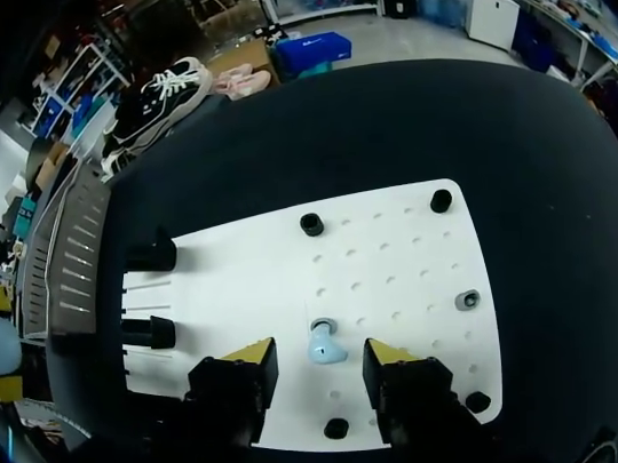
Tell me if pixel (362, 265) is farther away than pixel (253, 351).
Yes.
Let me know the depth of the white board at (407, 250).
13.0 cm.
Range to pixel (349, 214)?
14.8 cm.
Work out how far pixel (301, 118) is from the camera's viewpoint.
20.8 cm.
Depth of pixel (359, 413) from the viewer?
10.3 cm.
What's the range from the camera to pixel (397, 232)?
13.6 cm.
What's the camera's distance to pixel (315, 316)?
13.1 cm.
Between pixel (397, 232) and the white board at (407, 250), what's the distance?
1.3 cm.
